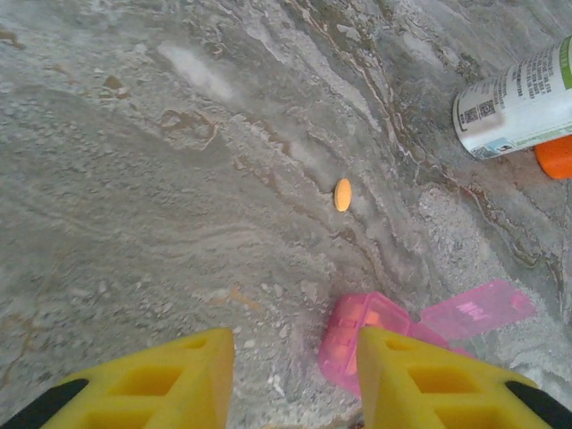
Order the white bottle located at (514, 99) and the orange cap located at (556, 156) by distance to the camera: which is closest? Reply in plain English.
Looks like the white bottle.
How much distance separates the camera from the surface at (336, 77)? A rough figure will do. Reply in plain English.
18 cm from the camera.
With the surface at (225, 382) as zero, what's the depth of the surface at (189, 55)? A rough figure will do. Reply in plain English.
The gap is 6 cm.
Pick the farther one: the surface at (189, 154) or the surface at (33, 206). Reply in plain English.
The surface at (189, 154) is the farther one.
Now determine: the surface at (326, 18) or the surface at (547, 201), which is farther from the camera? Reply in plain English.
My answer is the surface at (547, 201).
